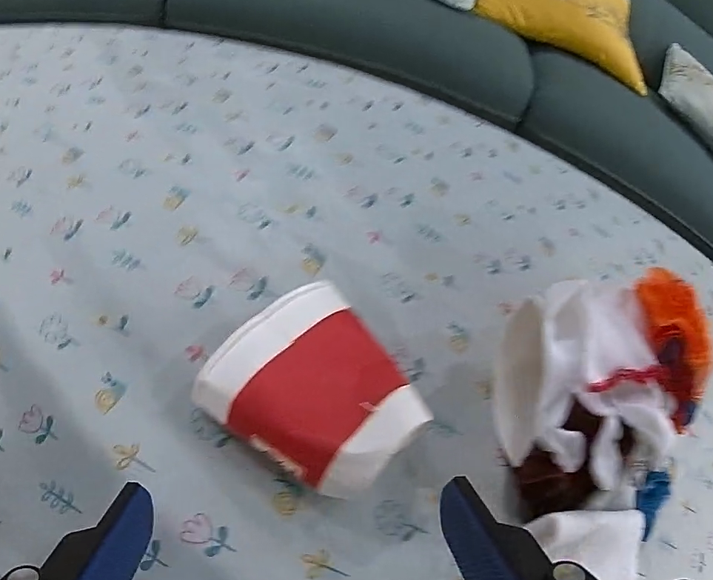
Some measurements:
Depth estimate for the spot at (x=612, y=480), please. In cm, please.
About 17.6 cm.
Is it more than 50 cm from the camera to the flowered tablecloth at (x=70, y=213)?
No.
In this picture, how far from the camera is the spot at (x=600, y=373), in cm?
About 19.6 cm.
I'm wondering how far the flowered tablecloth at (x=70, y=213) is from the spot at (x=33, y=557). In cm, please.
About 20.7 cm.
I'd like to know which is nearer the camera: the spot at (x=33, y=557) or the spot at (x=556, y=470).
The spot at (x=33, y=557).
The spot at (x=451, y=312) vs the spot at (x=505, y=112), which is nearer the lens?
The spot at (x=451, y=312).
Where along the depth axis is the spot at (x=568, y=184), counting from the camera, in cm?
About 42.2 cm.
